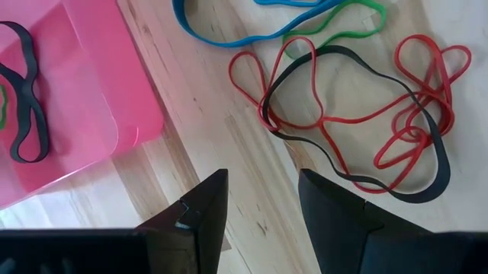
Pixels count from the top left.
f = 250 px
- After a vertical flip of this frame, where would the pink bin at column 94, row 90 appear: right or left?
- left
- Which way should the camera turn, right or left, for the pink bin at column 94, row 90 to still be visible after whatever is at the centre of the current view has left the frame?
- left
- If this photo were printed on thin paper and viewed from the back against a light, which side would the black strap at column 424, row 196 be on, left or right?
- left
